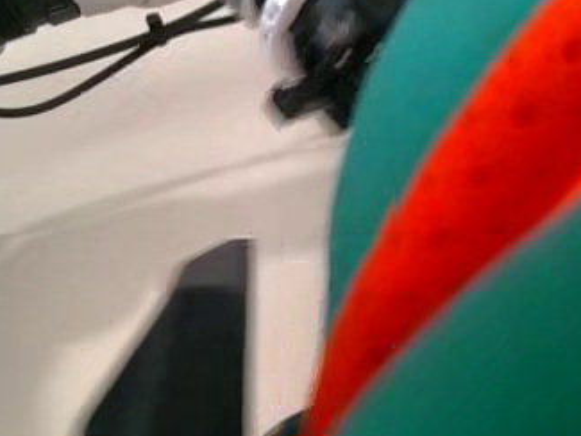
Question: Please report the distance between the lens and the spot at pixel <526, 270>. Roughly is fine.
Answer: 6 centimetres

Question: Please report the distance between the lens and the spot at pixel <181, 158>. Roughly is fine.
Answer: 42 centimetres

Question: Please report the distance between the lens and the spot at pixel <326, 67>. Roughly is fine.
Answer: 27 centimetres

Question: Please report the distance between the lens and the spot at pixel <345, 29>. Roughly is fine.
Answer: 26 centimetres

